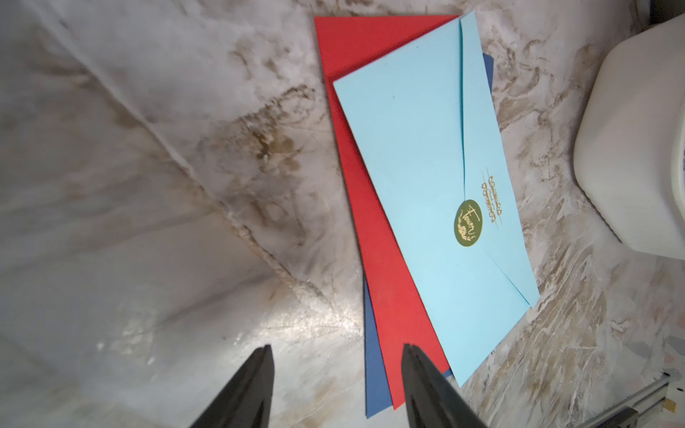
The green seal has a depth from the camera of 178mm.
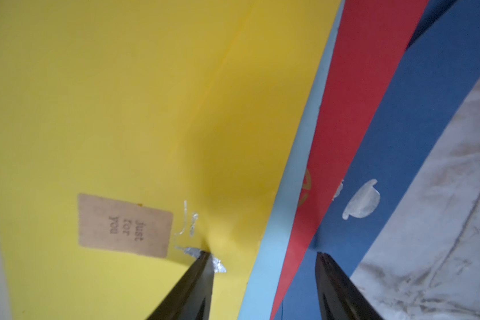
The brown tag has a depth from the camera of 90mm.
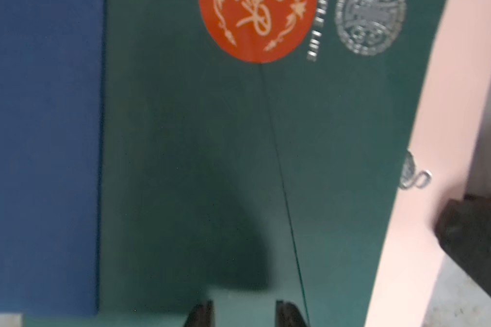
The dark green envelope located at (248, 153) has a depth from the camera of 95mm.
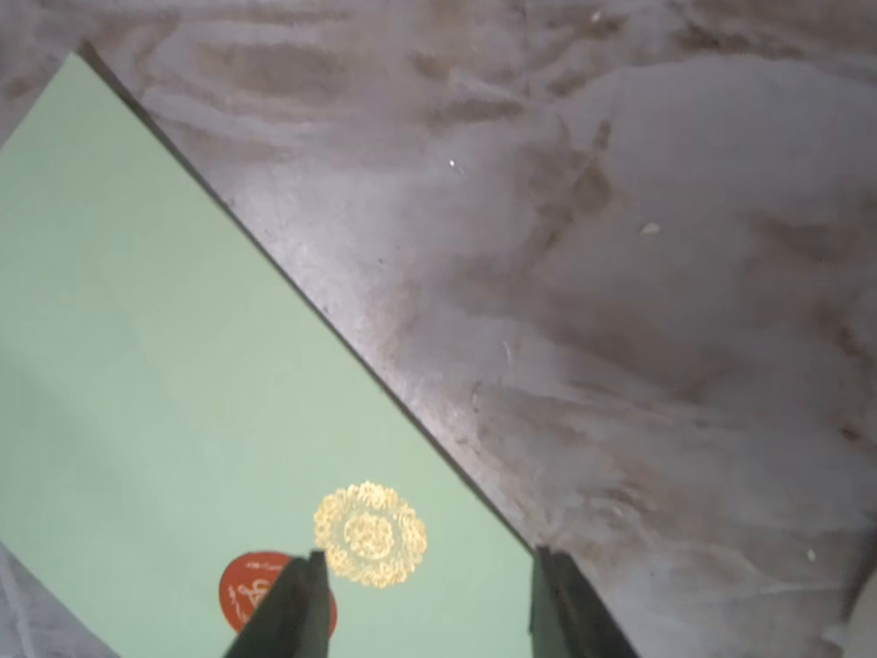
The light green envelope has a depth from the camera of 134mm.
